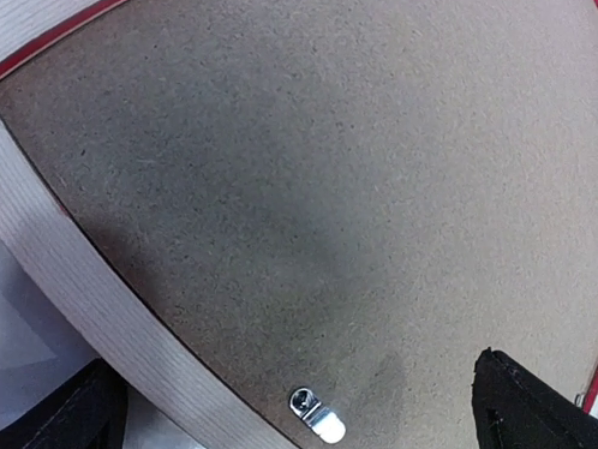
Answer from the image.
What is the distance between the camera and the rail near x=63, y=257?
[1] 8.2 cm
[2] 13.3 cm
[1] 8.2 cm
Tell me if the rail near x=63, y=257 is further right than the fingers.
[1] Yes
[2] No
[2] No
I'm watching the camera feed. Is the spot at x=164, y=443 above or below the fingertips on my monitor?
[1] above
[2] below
[2] below
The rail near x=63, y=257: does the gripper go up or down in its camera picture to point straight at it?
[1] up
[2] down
[1] up
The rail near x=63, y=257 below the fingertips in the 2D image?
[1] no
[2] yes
[1] no
